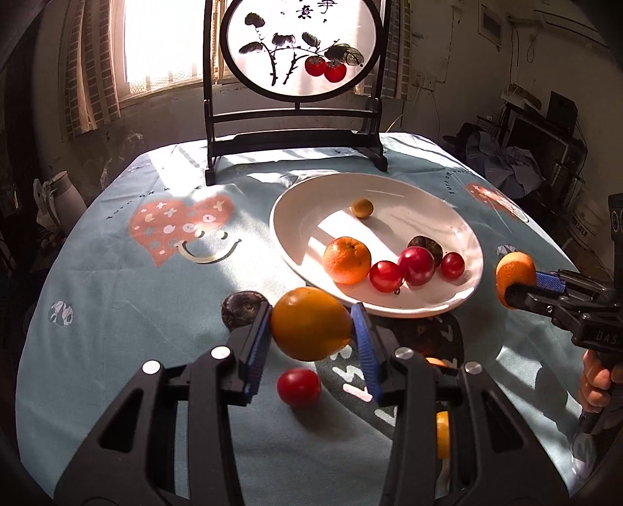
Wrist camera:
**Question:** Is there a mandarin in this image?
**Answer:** yes

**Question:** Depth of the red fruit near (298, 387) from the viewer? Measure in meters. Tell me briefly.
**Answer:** Roughly 0.140 m.

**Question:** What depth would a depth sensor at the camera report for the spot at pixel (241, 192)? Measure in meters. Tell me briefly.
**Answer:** Close to 0.346 m.

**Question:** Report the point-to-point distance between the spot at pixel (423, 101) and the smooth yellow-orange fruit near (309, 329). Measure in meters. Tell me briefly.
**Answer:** Somewhere around 1.378 m.

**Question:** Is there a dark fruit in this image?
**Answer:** yes

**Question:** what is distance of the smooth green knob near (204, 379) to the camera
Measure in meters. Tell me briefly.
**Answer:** This photo doesn't show any smooth green knob.

